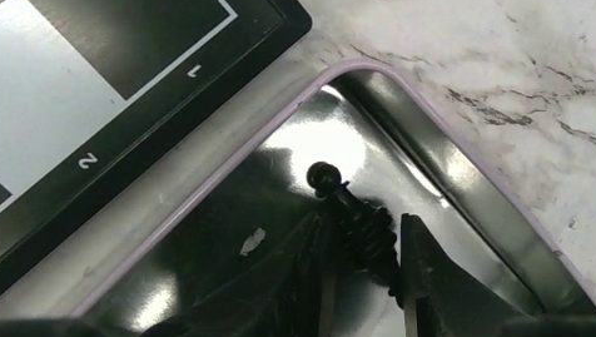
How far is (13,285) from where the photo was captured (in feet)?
0.483

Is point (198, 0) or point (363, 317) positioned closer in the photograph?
point (198, 0)

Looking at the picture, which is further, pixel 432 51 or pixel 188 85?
pixel 432 51

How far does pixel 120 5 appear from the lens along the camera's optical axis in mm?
130

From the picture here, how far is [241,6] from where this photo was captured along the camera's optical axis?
134 millimetres

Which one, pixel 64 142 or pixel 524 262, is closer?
pixel 64 142

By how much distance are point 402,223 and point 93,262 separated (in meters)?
0.080

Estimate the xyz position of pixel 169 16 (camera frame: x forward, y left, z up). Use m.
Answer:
(0.132, 0.029, 0.035)

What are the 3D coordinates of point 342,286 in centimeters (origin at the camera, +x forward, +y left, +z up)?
(15.9, -1.3, -3.4)

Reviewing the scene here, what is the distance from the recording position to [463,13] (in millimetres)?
158

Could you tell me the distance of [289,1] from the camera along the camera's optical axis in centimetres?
13.6

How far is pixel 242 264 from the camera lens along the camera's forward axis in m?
0.155

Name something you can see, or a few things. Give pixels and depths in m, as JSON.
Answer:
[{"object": "black chessman", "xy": [358, 221], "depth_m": 0.153}]

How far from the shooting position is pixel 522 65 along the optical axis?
0.162 meters

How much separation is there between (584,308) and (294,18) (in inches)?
4.92

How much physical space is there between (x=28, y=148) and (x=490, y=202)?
0.398 ft

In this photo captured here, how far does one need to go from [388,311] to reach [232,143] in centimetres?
6.8

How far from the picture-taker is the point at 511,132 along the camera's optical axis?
164 mm
